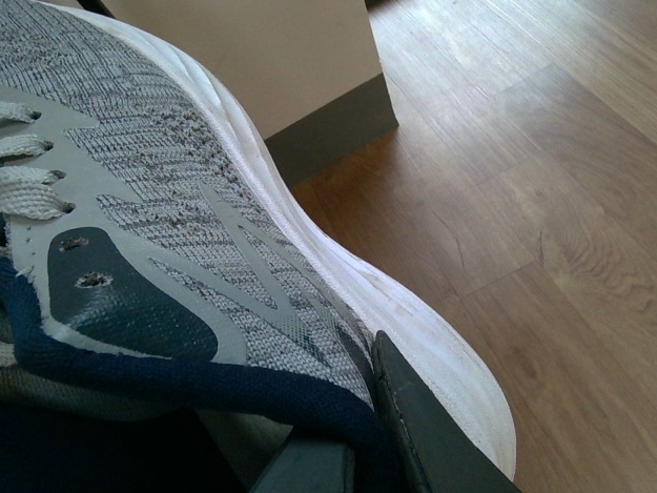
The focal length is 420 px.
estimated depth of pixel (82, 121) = 0.113 m
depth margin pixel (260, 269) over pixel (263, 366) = 0.021 m
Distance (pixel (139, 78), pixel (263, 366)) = 0.113 m
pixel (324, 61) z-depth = 0.533 m
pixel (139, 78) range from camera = 0.135 m
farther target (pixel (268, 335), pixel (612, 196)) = pixel (612, 196)
